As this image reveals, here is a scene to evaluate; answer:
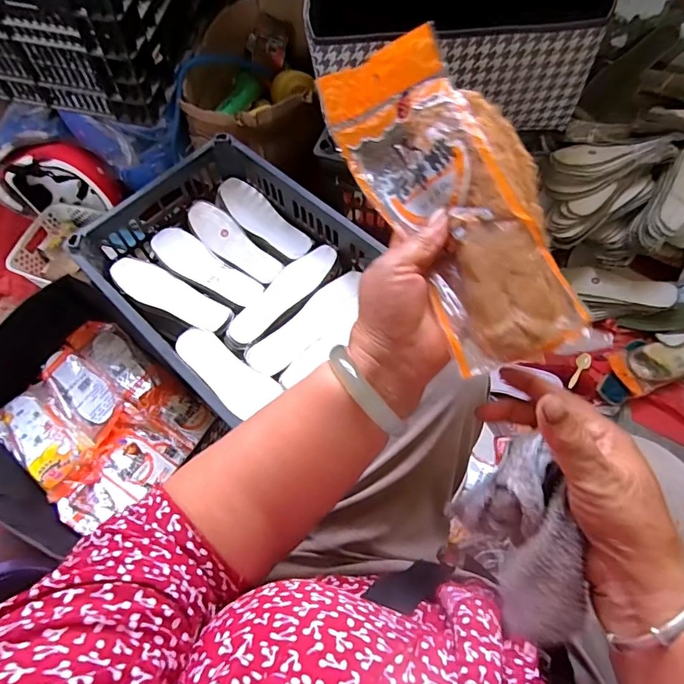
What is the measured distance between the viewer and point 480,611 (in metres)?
0.269

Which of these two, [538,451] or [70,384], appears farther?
[70,384]

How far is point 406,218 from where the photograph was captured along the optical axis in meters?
0.328

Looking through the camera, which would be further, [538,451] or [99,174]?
[99,174]

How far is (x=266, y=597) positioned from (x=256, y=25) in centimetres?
119.9

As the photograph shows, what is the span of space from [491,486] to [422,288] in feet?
0.427

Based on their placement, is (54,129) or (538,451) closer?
(538,451)

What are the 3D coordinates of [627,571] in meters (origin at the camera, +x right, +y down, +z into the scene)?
(0.155, 0.124, 0.256)

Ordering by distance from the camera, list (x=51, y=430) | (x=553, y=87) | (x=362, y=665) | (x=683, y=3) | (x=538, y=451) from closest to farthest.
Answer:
(x=362, y=665) → (x=538, y=451) → (x=553, y=87) → (x=51, y=430) → (x=683, y=3)

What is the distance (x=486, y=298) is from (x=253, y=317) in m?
0.538

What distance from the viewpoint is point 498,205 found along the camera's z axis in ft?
0.964

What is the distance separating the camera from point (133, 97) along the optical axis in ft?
2.650

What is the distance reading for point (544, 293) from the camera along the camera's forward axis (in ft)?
0.924

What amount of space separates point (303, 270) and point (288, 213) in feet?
0.396

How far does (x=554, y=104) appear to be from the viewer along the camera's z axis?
2.490 feet

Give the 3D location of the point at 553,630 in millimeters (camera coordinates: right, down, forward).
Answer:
(123, 168, 274)

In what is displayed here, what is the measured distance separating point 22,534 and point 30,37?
0.766 meters

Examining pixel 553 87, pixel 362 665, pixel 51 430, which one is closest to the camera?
pixel 362 665

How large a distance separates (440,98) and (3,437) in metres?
0.922

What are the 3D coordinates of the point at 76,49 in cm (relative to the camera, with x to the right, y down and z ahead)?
(-42.7, -47.0, 75.8)

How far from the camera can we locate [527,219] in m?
0.287

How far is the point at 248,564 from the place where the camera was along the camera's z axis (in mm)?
300

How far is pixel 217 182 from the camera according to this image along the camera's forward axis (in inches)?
35.44
